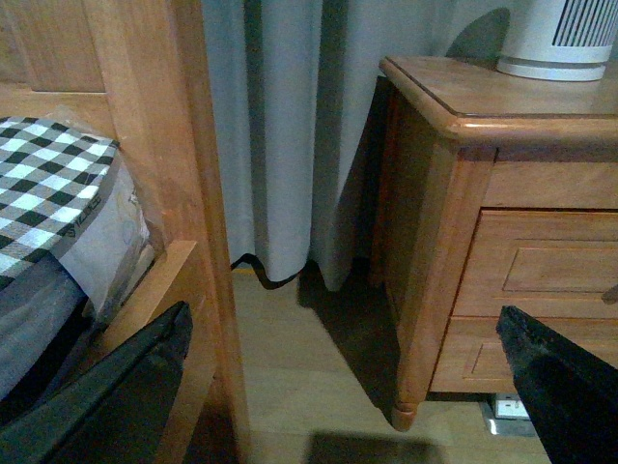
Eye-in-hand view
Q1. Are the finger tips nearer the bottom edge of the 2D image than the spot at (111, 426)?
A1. No.

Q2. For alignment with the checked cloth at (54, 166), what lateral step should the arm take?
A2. Around 17.2 centimetres left.

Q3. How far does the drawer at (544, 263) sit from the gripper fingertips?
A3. Looks like 39.9 centimetres.

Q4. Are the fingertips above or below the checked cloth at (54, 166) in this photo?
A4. The fingertips appear below the checked cloth at (54, 166) in the photo.

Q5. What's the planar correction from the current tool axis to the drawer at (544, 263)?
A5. Shift 24.7 centimetres right and 16.3 centimetres down.

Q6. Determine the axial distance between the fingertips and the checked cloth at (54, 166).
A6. Roughly 15.9 centimetres.

